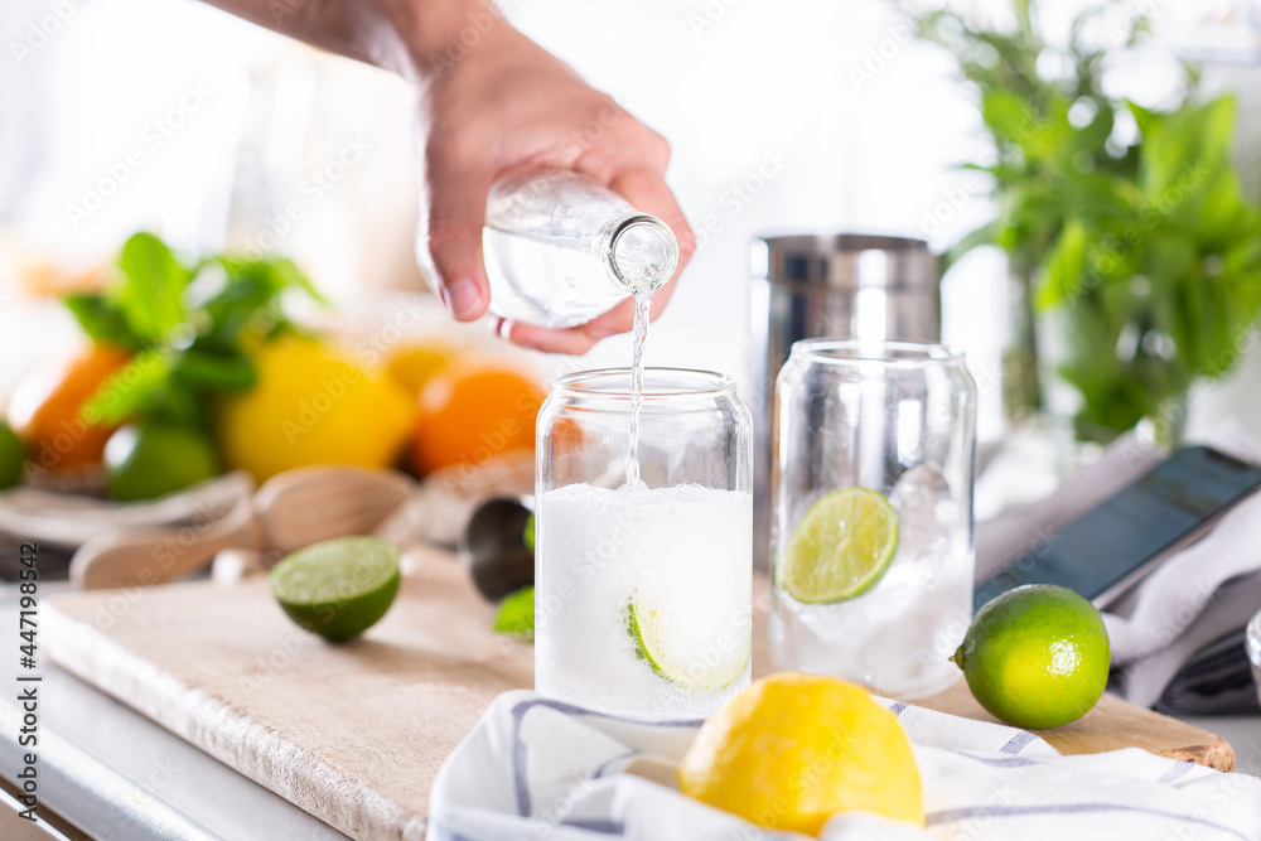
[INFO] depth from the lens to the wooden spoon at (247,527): 87 centimetres
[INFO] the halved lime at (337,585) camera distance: 76 centimetres
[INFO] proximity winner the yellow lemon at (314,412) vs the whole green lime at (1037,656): the whole green lime
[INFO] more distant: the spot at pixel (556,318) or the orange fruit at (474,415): the orange fruit at (474,415)
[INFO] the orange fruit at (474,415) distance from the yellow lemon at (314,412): 8 centimetres
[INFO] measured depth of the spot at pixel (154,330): 96 centimetres
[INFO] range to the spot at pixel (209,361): 94 centimetres
